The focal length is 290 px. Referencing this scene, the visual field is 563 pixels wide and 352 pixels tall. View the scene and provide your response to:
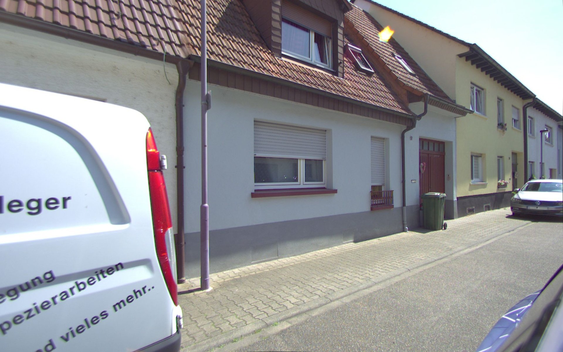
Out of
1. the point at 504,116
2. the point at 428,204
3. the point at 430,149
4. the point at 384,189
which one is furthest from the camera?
the point at 504,116

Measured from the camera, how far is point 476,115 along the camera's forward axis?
12189mm

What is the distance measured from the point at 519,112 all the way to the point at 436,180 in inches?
434

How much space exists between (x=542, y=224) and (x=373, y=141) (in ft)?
21.8

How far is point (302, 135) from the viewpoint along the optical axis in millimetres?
6279

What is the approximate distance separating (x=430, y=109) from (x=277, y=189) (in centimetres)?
668

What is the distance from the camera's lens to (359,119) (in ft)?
23.8

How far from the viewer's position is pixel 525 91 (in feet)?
53.8

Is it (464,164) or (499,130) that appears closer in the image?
(464,164)

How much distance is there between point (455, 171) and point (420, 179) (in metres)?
2.70

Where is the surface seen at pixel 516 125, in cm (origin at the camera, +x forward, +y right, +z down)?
(1665, 1367, -259)

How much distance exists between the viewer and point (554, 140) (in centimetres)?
2298

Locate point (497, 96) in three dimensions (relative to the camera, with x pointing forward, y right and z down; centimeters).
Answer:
(1394, 1051, -352)

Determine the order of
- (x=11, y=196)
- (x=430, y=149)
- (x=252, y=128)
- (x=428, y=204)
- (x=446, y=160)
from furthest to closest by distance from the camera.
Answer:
(x=446, y=160)
(x=430, y=149)
(x=428, y=204)
(x=252, y=128)
(x=11, y=196)

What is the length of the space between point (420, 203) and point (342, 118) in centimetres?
429

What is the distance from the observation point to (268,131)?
5722 mm

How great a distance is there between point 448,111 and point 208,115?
29.6 ft

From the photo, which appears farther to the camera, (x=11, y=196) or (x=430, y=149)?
(x=430, y=149)

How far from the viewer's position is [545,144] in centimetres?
2040

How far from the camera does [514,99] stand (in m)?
15.9

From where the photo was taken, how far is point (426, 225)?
888 cm

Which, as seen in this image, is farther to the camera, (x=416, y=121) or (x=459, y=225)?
(x=459, y=225)

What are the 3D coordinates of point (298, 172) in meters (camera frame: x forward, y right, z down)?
(6.27, 0.46, 0.00)
